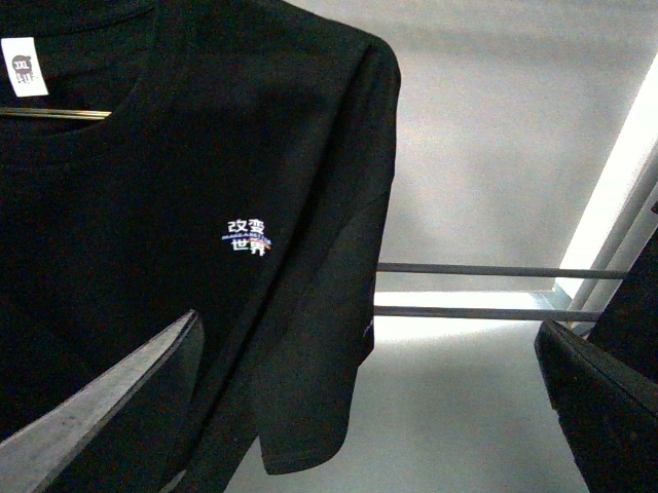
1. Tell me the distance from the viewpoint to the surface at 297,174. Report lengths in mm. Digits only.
289
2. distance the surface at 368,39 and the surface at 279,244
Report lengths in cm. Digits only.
15.5
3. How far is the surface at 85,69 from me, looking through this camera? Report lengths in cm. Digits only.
23.4
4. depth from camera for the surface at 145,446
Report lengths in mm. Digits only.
76
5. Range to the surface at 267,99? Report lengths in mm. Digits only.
253
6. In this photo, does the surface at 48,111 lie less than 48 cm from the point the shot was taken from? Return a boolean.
True
